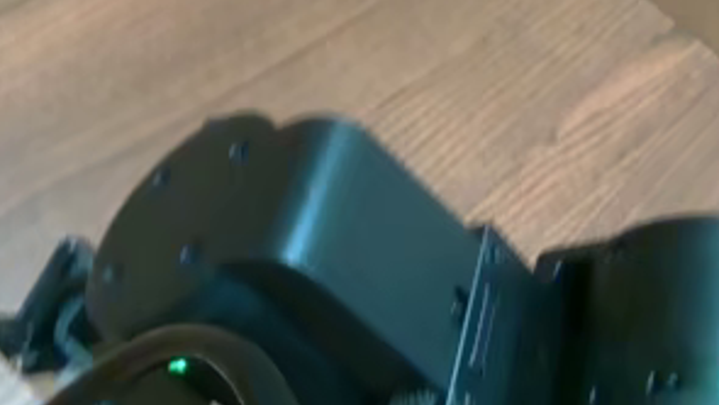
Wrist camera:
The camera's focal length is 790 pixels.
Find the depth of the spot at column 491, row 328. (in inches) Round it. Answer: The spot at column 491, row 328 sits about 7 inches away.
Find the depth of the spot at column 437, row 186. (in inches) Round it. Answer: The spot at column 437, row 186 sits about 26 inches away.
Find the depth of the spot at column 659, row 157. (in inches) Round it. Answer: The spot at column 659, row 157 sits about 30 inches away.
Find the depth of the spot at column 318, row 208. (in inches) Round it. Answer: The spot at column 318, row 208 sits about 6 inches away.
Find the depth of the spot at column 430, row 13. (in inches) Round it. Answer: The spot at column 430, row 13 sits about 31 inches away.
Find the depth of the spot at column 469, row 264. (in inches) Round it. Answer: The spot at column 469, row 264 sits about 7 inches away.
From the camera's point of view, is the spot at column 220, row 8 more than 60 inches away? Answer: No
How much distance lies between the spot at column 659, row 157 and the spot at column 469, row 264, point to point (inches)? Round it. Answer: About 26 inches.
